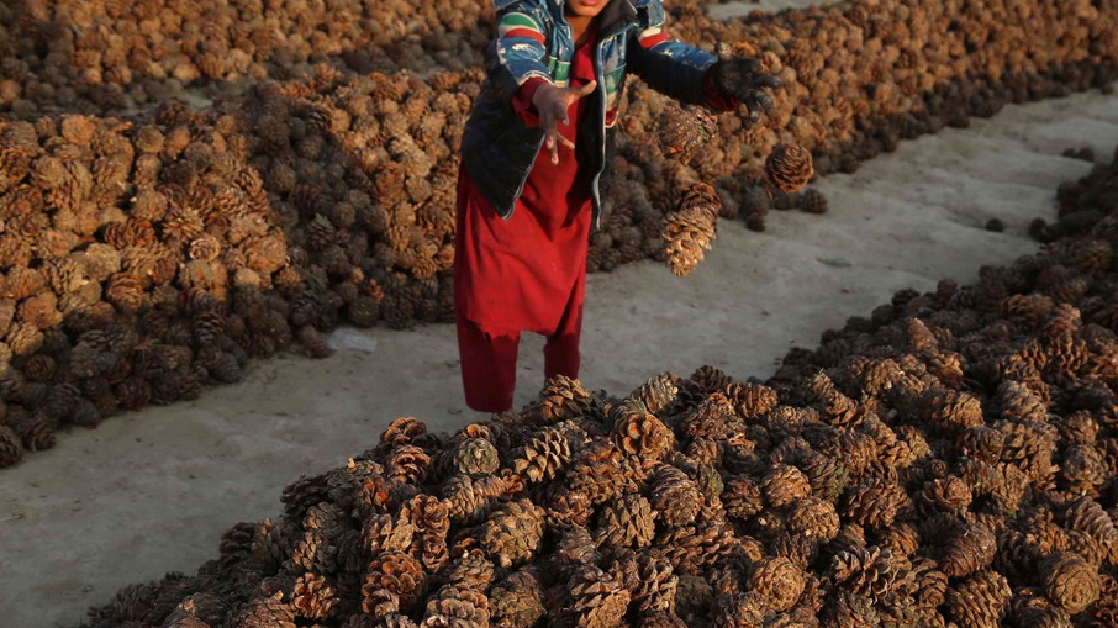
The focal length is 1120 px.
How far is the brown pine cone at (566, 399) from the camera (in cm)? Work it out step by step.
Opposite edges: (538, 402), (596, 403)
Real span ≈ 18.1 cm
Apparent span = √((596 - 538)² + (403 - 402)²) = 58 px
Distance = focal length × real span / apparent span = 1120 × 18.1 / 58 = 349.5 cm
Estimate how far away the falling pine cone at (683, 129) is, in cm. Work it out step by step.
Opposite edges: (656, 130), (716, 130)
Real span ≈ 20.6 cm
Apparent span = 716 - 656 = 60 px
Distance = focal length × real span / apparent span = 1120 × 20.6 / 60 = 384.5 cm
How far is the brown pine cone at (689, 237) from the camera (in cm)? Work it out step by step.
Opposite edges: (686, 209), (686, 276)
Real span ≈ 22.0 cm
Apparent span = 276 - 209 = 67 px
Distance = focal length × real span / apparent span = 1120 × 22.0 / 67 = 367.8 cm
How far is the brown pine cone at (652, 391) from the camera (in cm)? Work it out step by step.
Opposite edges: (640, 404), (676, 375)
Real span ≈ 14.8 cm
Apparent span = √((676 - 640)² + (404 - 375)²) = 46 px
Distance = focal length × real span / apparent span = 1120 × 14.8 / 46 = 360.3 cm
